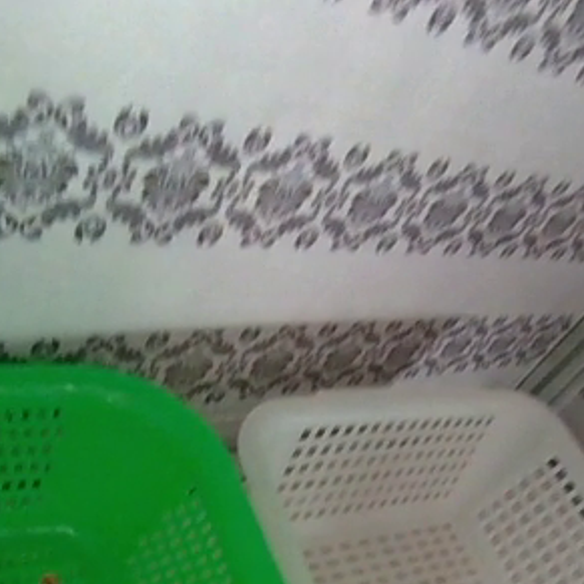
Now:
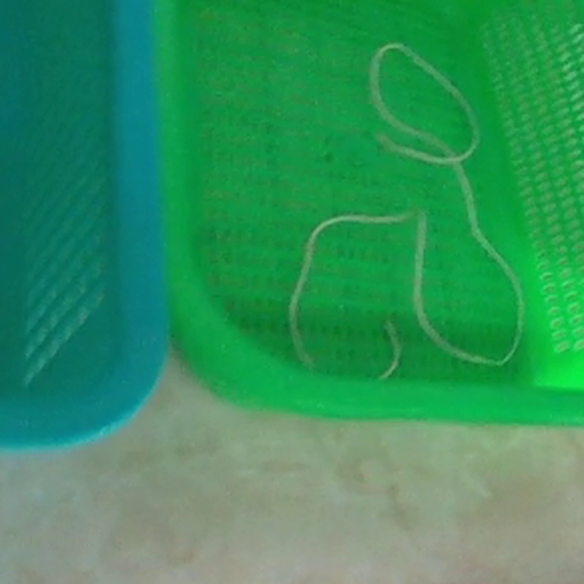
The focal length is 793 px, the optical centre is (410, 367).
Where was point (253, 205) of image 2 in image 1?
out of view
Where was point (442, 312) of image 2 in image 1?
out of view
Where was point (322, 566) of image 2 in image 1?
out of view
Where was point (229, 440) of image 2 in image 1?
out of view
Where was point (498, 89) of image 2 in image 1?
out of view
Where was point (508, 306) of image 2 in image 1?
out of view
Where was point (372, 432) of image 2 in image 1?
out of view
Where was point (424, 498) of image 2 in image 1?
out of view
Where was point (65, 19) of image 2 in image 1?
out of view
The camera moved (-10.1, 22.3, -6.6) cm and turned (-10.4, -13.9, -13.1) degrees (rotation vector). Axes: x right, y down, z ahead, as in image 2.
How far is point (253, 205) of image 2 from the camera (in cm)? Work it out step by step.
In image 1: out of view, so can't triangulate
Depth by eye ≈ 39.1 cm
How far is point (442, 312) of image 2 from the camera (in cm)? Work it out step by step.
In image 1: out of view, so can't triangulate
Depth by eye ≈ 42.2 cm
